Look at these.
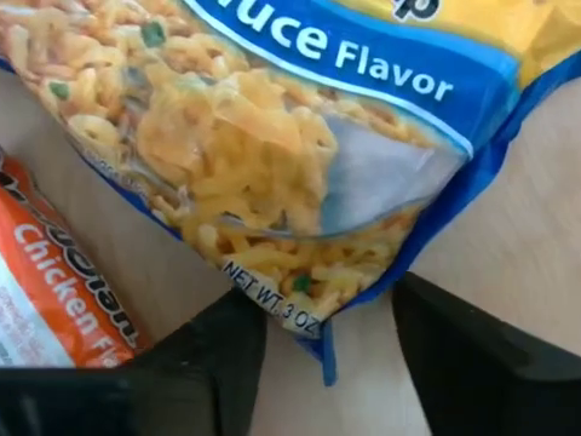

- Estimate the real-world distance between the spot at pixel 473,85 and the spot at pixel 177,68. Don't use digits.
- Two inches
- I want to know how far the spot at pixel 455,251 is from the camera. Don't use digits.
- Four inches
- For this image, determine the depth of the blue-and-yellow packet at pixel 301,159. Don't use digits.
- Three inches
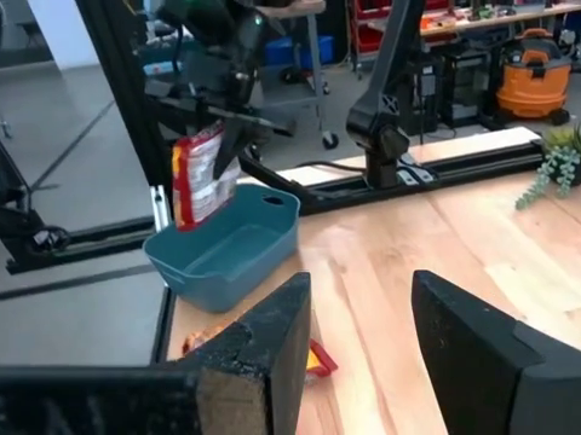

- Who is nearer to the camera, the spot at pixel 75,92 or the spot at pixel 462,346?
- The spot at pixel 462,346
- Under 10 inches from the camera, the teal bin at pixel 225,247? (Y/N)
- N
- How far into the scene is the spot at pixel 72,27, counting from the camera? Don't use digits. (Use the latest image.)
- Two hundred three inches
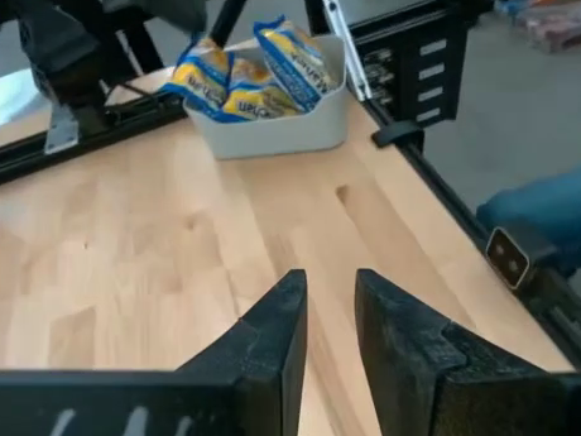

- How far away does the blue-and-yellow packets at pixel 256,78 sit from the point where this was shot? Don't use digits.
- Twenty inches
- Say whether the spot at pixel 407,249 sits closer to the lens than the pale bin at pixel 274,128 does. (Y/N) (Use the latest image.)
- Y
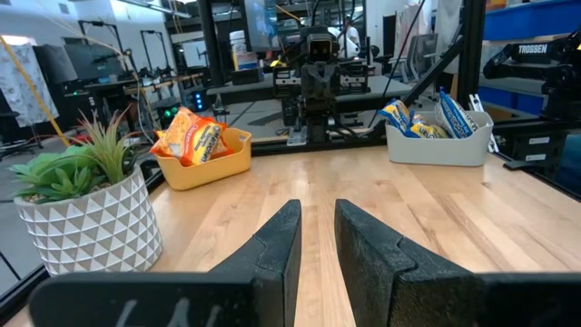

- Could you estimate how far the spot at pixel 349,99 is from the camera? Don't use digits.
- Forty-one inches
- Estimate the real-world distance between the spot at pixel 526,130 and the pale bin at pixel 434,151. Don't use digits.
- Thirteen inches
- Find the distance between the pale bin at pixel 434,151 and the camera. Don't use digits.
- Twenty-three inches
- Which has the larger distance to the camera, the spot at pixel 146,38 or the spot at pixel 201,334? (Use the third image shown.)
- The spot at pixel 146,38
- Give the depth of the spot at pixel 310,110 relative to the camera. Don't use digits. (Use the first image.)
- Three inches
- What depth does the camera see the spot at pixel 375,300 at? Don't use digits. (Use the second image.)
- Nineteen inches
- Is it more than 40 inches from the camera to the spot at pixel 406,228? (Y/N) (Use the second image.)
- N
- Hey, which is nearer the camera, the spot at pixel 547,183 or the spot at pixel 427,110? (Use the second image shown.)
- The spot at pixel 547,183
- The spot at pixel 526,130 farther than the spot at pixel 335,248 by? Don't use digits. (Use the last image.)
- Thirteen inches
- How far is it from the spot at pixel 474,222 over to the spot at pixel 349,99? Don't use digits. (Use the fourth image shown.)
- Twenty-nine inches
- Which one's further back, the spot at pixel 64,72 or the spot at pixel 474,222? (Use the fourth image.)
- The spot at pixel 64,72
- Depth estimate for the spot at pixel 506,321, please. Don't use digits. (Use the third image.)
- Thirteen inches
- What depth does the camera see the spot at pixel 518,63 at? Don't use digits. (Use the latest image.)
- Thirty-two inches
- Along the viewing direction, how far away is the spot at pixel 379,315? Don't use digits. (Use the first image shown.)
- Four inches
